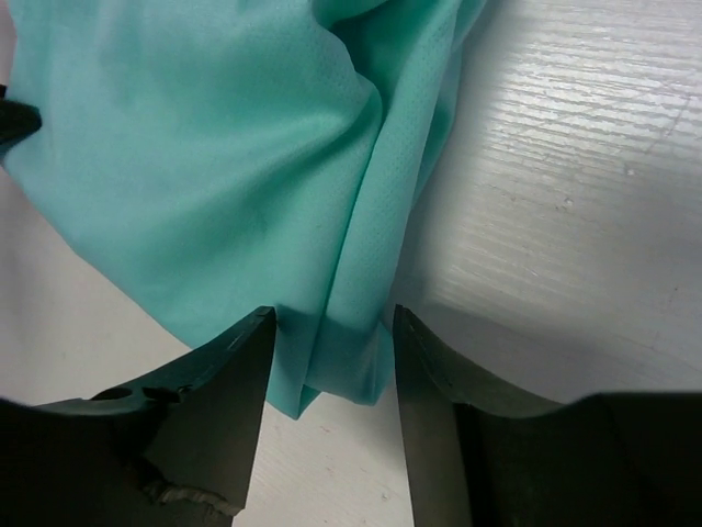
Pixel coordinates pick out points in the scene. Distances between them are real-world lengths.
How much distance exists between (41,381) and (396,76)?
1.380 ft

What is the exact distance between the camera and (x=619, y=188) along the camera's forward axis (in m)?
0.125

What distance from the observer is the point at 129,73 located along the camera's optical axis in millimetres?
176

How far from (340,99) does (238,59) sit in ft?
0.122

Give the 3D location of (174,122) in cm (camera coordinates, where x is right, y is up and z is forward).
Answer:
(-6.9, 5.8, 16.7)

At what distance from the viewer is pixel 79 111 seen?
8.00 inches

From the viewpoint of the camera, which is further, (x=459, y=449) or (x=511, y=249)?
(x=511, y=249)

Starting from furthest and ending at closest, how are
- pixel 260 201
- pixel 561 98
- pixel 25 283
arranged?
pixel 25 283 → pixel 260 201 → pixel 561 98

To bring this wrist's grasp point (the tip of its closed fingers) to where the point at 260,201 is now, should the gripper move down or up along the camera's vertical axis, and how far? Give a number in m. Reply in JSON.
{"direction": "up", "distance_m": 0.041}

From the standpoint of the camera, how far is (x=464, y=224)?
152 mm

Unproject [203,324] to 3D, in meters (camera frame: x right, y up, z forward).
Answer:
(-0.061, -0.022, 0.177)

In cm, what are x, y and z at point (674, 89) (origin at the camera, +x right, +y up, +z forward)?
(8.7, 4.9, 11.4)

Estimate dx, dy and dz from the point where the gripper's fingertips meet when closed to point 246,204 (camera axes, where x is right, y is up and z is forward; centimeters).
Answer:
(-3.1, 4.0, 0.2)

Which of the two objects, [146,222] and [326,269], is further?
[146,222]

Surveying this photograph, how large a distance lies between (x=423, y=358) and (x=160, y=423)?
57 mm

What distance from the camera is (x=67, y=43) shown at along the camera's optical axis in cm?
20.5

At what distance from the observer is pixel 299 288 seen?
0.144 metres

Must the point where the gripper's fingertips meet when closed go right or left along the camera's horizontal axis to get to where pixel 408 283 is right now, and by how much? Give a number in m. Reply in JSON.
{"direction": "right", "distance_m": 0.029}

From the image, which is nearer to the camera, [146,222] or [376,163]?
[376,163]

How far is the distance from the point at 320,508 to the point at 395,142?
0.611 feet

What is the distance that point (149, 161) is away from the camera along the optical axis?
0.581 feet

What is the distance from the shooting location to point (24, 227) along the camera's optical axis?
34.6cm

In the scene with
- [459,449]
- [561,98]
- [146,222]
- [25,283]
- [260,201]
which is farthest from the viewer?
[25,283]

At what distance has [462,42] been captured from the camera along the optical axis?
133 millimetres

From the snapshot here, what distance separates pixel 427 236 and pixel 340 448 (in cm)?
11.1

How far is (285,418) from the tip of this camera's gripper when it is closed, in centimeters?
9.7

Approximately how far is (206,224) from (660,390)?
161 mm
